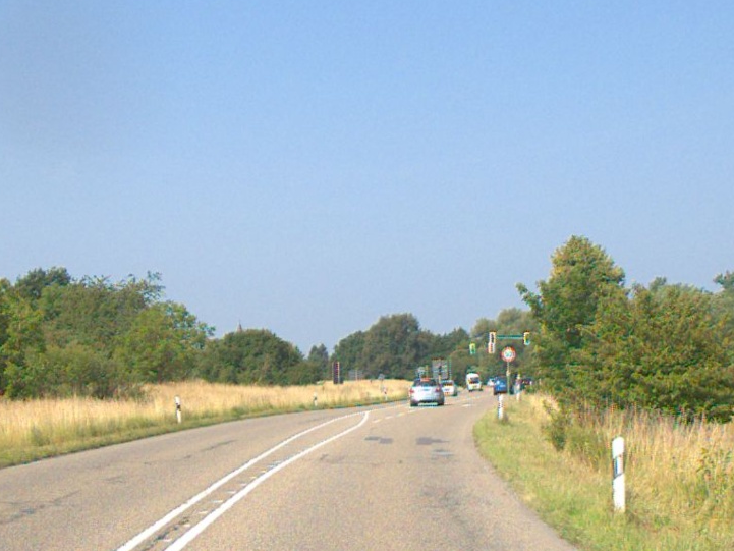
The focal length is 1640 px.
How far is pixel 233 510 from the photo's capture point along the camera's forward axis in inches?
804

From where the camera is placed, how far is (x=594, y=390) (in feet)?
119

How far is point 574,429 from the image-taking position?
3540cm

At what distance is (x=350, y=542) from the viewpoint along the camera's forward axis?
16.7 metres

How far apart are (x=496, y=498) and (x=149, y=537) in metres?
8.49

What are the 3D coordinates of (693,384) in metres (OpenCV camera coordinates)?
(7.06, 2.26, 35.65)

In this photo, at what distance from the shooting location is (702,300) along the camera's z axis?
3747cm

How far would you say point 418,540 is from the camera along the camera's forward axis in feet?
56.0

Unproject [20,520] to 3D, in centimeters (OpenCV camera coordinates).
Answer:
(-387, 261, 1817)

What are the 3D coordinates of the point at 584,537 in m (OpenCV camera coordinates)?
(2.22, 2.54, 16.71)

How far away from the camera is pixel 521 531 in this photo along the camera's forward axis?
18.7 meters

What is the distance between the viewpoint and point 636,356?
3610cm

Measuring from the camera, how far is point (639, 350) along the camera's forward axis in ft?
118
